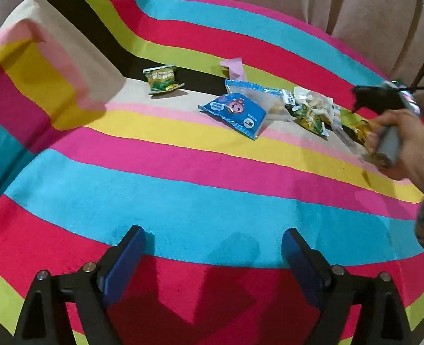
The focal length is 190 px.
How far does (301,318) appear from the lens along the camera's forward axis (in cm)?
9.9

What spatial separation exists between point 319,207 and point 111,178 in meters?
0.201

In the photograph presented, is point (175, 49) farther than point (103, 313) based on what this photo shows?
Yes

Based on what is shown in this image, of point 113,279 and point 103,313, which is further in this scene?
point 113,279

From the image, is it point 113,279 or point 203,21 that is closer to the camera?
point 113,279

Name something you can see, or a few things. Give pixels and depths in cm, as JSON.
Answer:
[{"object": "striped cloth", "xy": [185, 197], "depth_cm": 15.3}, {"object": "green packet", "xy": [162, 80], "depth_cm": 25.7}, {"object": "blue packet", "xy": [234, 111], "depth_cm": 22.8}, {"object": "pink wrapper", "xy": [234, 67], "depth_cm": 27.5}]

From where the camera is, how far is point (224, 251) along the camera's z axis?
0.419ft

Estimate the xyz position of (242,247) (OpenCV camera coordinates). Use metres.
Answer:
(0.023, 0.055, 0.132)

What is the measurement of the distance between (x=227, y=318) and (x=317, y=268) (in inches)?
2.78

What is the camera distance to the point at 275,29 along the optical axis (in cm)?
28.2

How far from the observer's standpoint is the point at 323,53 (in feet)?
0.945

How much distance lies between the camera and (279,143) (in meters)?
0.225

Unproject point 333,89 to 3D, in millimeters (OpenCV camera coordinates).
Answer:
(255, -176, 311)

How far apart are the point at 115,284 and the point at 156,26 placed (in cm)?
39.7

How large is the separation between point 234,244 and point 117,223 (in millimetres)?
89

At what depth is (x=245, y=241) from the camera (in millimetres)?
135

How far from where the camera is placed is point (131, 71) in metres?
0.268

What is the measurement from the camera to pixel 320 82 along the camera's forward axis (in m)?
0.309
